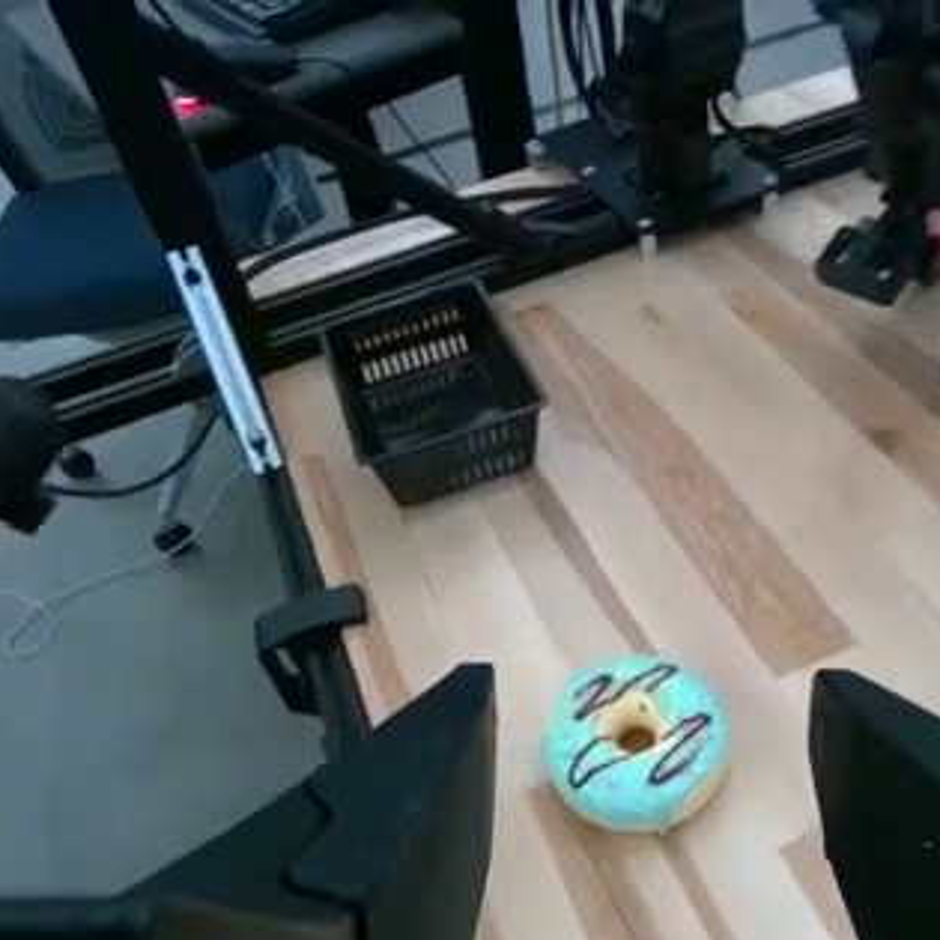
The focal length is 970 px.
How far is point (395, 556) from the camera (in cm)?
56.2
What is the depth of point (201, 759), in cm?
161.8
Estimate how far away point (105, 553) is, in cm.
200.2
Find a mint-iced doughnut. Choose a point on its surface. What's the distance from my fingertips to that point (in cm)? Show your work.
Where the fingertips would meet: pixel (660, 708), depth ≈ 10.9 cm
Mint-iced doughnut: pixel (640, 732), depth ≈ 42.7 cm
Ahead = object depth - fingertip depth = 42.7 - 10.9 = 31.8 cm
Right of the fingertips ≈ 2.2 cm
Down from the fingertips ≈ 6.5 cm
Total distance = √(ahead² + right² + down²) = √(31.8² + 2.2² + 6.5²) = 32.5 cm
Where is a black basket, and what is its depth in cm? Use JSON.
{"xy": [440, 398], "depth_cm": 64.7}
